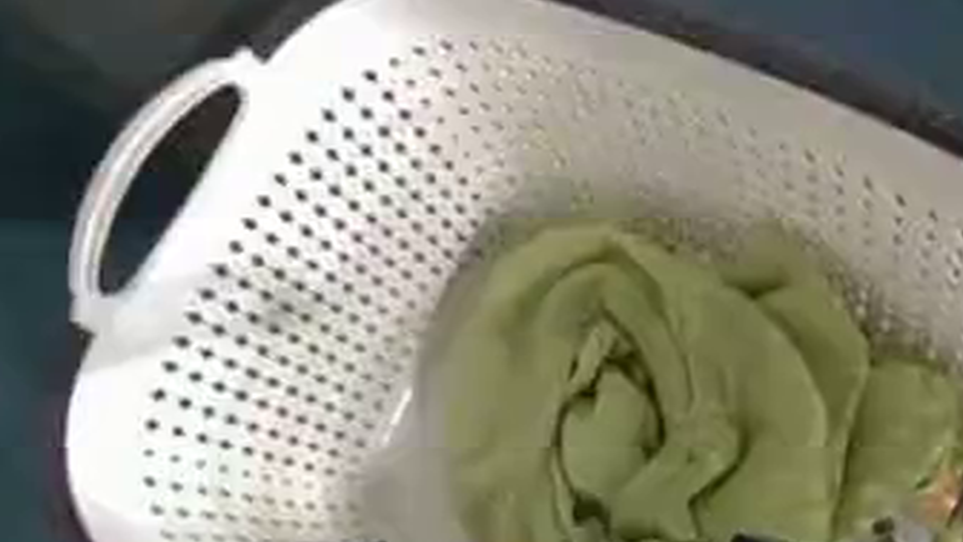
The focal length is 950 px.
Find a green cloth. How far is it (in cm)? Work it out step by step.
Position in the image: (669, 388)
Edges: (450, 473), (863, 336)
Apparent size = √((863 − 450)² + (473 − 336)²) = 435 px
True size ≈ 25.7 cm
Depth = focal length × true size ÷ apparent size = 950 × 25.7 ÷ 435 = 56.1 cm
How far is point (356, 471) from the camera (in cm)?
60.8
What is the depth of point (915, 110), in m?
0.336
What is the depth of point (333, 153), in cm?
52.4
